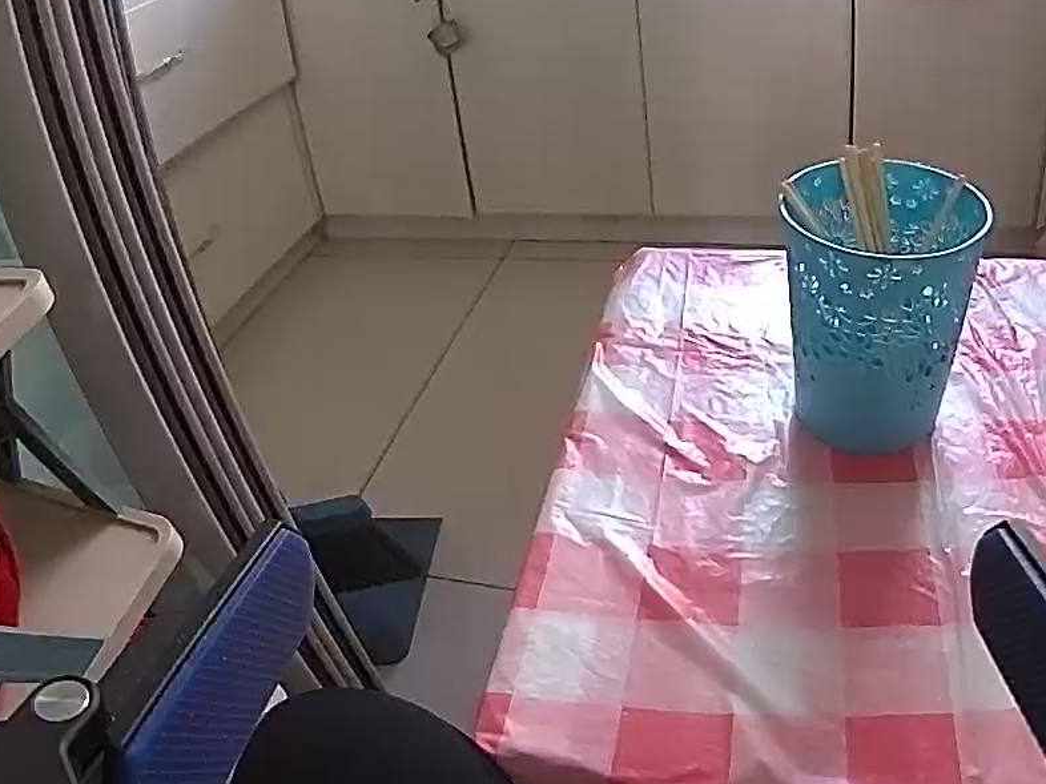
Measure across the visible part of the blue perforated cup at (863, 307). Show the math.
True size ≈ 10.6 cm
Endpoints: (791, 310), (966, 303)
Size in the image = √((966 - 791)² + (310 - 303)²) = 175 px
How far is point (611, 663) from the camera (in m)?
0.395
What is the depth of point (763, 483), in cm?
50.5
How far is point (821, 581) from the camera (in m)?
0.433
